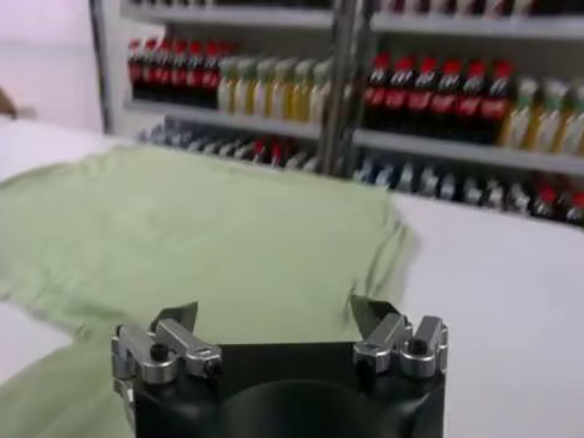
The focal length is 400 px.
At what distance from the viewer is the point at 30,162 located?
1.749 feet

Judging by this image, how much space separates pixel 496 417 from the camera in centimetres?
25.5

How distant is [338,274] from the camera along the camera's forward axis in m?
0.375

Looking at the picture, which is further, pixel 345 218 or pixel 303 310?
pixel 345 218

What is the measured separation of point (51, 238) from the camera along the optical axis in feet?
1.242

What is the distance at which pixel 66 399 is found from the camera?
0.246 m

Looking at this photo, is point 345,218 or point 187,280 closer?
point 187,280

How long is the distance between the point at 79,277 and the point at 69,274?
11mm

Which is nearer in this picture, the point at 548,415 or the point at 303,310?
the point at 548,415

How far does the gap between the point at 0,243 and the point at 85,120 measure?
150.7 centimetres

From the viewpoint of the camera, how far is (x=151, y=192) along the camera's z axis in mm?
473

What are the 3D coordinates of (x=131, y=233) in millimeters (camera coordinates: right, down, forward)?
(-165, 15, 395)

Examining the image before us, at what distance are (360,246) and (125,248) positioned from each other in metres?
0.238

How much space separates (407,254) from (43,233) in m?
0.372

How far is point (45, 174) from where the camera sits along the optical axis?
0.504 m

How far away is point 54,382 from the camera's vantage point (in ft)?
0.834

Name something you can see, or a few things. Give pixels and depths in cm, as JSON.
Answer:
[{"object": "shirt", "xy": [179, 225], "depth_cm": 41.6}]

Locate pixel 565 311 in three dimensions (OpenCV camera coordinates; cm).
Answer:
(22.8, 7.7, 34.2)
